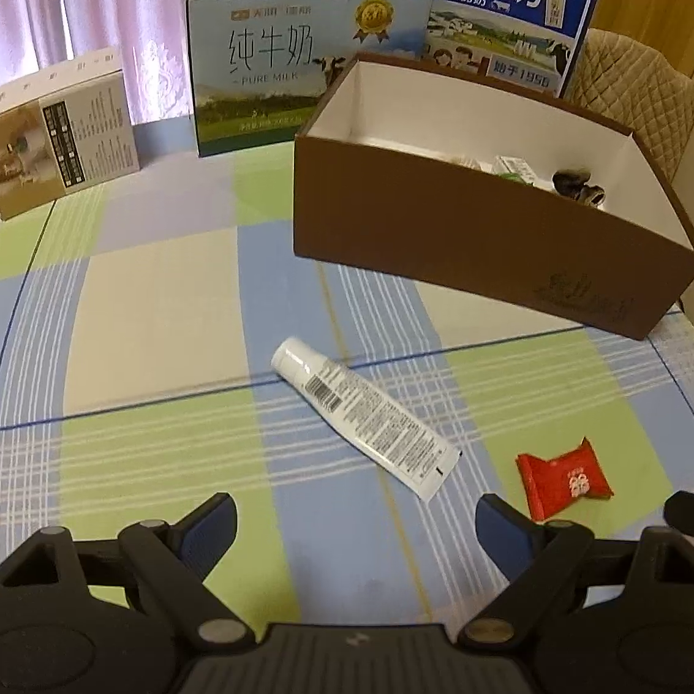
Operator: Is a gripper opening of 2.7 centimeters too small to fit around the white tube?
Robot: yes
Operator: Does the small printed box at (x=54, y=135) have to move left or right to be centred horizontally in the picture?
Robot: right
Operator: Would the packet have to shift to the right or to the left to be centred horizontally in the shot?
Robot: left
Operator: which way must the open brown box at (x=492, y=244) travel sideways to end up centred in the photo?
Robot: left
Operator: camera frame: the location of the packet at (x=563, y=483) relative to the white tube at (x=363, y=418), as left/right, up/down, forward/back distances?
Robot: 13.1 centimeters to the right; 4.3 centimeters down; 2.3 centimeters back
